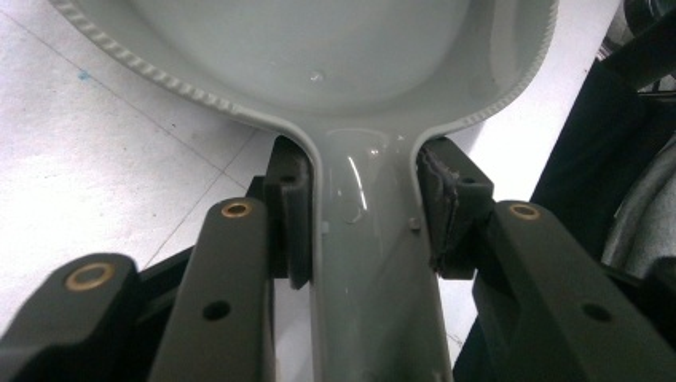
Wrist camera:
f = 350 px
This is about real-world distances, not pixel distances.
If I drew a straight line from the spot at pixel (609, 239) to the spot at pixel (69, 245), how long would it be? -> The distance is about 304 mm.
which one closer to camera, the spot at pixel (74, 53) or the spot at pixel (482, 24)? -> The spot at pixel (74, 53), it seems.
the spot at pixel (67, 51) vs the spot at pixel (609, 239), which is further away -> It would be the spot at pixel (609, 239).
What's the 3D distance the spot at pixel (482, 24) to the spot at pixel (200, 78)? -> Just about 102 mm.
